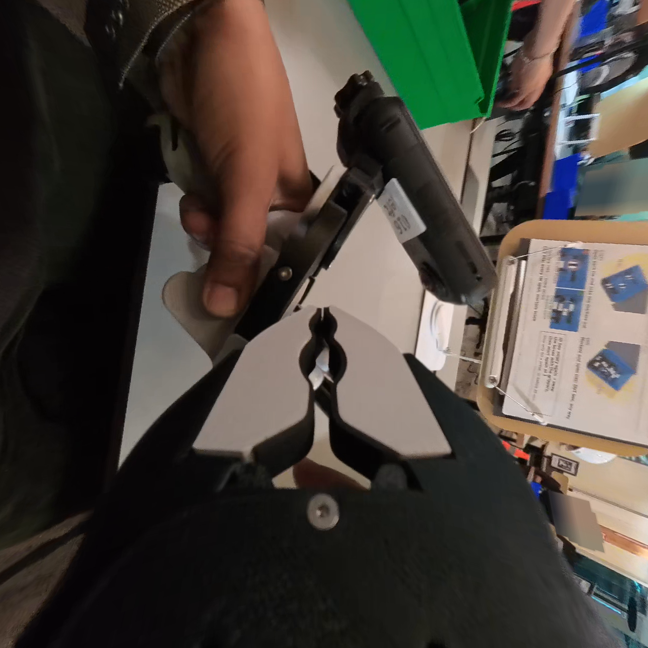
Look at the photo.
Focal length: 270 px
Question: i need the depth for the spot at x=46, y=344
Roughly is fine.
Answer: Roughly 9in.

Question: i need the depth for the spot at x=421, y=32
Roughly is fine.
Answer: Roughly 12in.

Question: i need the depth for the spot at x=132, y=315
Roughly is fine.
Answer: Roughly 8in.

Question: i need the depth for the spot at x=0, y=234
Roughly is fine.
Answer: Roughly 7in.

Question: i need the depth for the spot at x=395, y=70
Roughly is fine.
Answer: Roughly 14in.

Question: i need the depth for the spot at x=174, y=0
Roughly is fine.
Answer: Roughly 4in.

